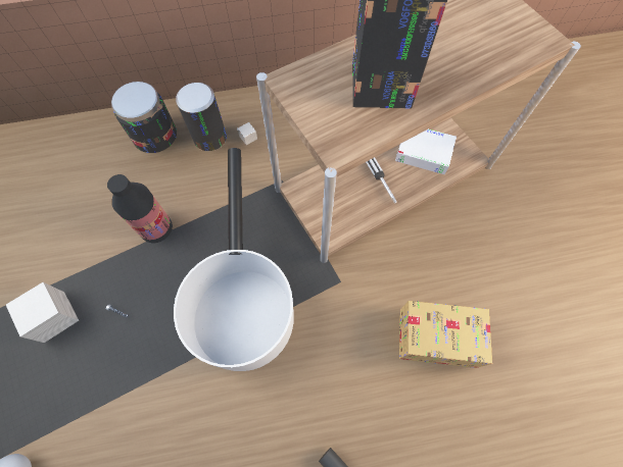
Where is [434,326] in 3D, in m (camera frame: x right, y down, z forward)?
(0.180, 0.137, 0.602)

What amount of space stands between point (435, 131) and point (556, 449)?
54.4cm

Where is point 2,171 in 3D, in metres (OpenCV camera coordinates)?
(-0.596, -0.119, 0.783)

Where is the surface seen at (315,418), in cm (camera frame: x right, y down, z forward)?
(0.5, 27.7, 61.2)

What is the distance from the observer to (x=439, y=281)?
695mm

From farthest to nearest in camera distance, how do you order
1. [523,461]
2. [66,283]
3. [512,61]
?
1. [66,283]
2. [523,461]
3. [512,61]

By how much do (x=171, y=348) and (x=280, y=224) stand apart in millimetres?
274

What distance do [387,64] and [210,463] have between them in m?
0.58

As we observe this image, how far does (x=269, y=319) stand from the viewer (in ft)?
2.18

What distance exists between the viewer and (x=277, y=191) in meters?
0.76

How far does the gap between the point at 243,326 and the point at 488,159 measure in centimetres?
53.7

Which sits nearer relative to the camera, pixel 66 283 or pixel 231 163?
pixel 231 163

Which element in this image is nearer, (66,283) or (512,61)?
(512,61)

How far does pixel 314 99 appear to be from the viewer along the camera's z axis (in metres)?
0.49

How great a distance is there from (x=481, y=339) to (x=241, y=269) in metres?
0.39

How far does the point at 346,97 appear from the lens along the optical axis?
0.49 meters

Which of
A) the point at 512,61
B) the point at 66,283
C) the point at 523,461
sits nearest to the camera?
the point at 512,61

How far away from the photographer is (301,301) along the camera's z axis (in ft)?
2.24

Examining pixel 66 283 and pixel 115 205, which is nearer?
pixel 115 205

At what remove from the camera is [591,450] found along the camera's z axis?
0.60 m

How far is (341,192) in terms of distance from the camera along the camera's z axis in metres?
0.74

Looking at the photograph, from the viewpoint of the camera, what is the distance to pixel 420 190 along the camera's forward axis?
745 mm

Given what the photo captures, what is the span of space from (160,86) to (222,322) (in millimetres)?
567
